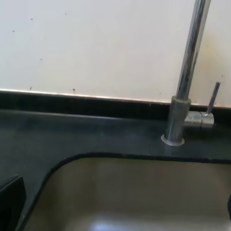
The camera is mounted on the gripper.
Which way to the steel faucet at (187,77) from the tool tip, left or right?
The answer is right.

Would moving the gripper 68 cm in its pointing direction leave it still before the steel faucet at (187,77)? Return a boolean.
false

